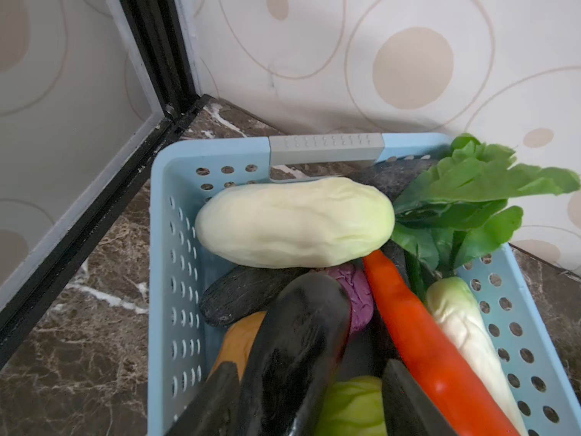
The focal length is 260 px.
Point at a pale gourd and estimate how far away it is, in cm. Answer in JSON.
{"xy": [316, 224], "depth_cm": 14.2}
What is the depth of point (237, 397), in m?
0.10
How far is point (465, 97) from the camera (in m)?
0.20
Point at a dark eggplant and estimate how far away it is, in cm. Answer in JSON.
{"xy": [301, 341], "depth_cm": 11.1}
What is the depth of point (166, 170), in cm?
14.2
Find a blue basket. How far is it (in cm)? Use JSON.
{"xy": [196, 166], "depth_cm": 15.3}
